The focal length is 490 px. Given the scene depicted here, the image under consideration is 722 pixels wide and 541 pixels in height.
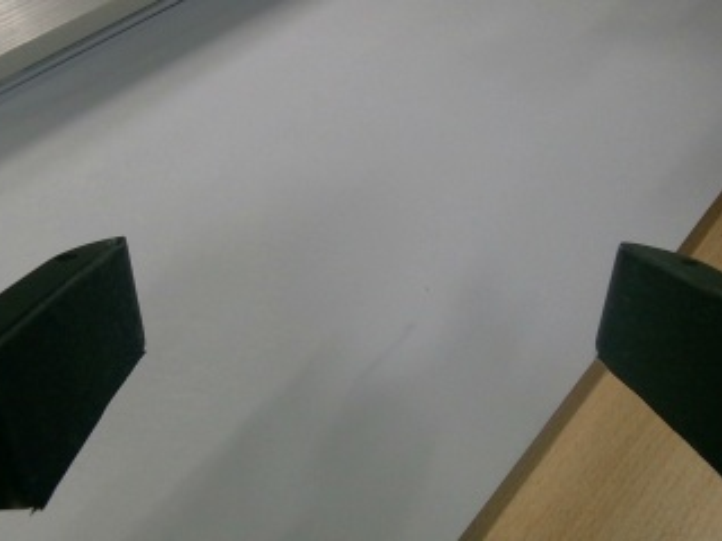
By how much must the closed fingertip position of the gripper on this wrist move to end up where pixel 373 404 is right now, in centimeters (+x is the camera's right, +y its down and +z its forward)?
(-0.1, 3.5, 2.5)

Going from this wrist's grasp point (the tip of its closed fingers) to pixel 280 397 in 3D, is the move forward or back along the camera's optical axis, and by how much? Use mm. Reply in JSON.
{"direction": "forward", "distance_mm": 26}

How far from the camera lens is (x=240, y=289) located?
156mm

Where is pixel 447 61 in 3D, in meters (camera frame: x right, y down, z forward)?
(0.038, -0.093, 0.219)

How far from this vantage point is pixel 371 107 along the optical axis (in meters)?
0.203

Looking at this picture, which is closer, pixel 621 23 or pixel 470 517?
pixel 470 517

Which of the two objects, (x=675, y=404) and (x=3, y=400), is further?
(x=675, y=404)

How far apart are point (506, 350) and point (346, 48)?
0.156 metres

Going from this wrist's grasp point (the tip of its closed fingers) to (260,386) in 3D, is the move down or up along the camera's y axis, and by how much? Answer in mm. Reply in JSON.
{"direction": "down", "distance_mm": 31}

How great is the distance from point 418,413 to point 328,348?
1.26 inches

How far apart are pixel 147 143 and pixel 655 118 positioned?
0.667 feet

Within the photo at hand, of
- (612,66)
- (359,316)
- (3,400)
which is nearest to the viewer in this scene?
(3,400)

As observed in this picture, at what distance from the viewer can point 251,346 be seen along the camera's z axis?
146 mm

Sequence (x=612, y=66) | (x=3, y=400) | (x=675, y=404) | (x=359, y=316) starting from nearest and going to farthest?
1. (x=3, y=400)
2. (x=675, y=404)
3. (x=359, y=316)
4. (x=612, y=66)

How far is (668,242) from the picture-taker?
0.168 meters

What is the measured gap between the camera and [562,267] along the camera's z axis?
0.163m

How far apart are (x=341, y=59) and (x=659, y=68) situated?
0.138 meters

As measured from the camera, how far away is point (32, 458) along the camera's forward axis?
6.4 centimetres

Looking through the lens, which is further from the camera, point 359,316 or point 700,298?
point 359,316

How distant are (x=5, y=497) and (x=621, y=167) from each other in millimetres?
202

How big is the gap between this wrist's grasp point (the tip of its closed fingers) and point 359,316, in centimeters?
4.2

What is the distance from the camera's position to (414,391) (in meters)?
0.139

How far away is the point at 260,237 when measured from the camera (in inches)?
6.59

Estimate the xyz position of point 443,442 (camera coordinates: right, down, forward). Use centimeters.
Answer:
(2.2, 4.6, 13.1)

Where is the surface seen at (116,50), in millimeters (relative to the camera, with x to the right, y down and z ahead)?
(-116, -104, 224)

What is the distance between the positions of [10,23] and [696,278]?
0.912ft

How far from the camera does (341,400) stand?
13.7 centimetres
